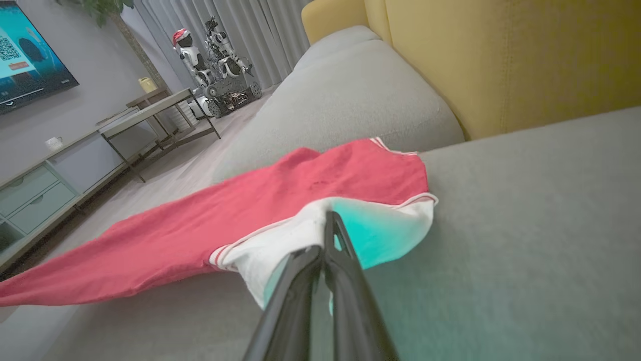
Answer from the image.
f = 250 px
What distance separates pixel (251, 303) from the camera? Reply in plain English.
Measured from the camera, pixel (251, 303) is 18.9 cm away.
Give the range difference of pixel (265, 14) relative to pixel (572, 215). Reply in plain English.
Pixel (265, 14) is more remote from the camera than pixel (572, 215) by 284.6 cm.
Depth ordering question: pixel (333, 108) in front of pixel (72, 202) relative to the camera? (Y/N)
Y
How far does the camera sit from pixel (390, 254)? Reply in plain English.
The estimated depth of pixel (390, 254) from the camera is 16.4 cm.
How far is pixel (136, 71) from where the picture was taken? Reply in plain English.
The image puts pixel (136, 71) at a depth of 273.1 cm.
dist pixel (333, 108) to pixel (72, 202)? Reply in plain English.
The Euclidean distance from pixel (333, 108) to pixel (72, 202) measures 220.7 cm.
